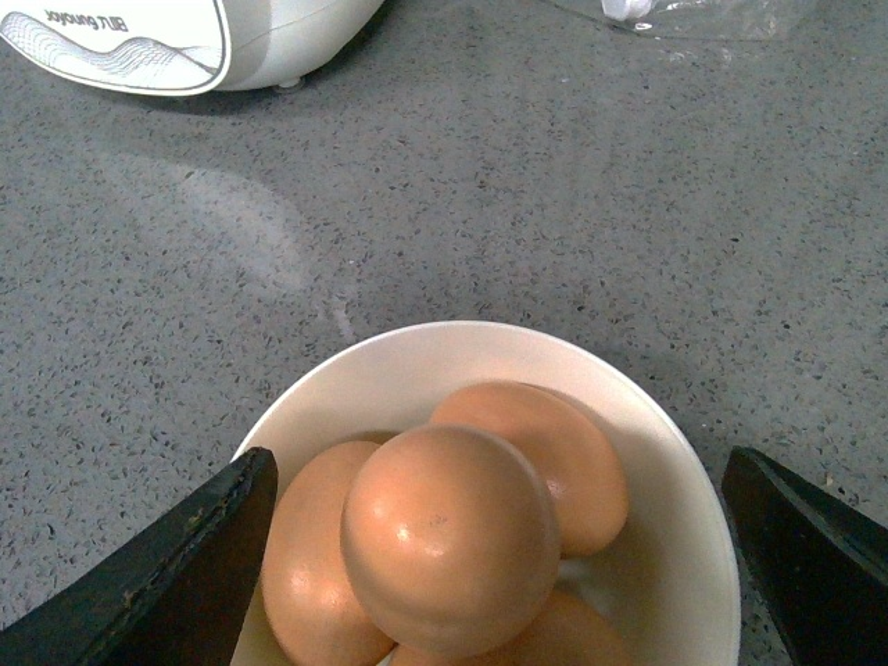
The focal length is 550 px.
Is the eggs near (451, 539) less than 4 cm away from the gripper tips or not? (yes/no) yes
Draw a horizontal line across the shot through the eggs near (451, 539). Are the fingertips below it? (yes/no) no
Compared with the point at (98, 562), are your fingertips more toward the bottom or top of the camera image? top
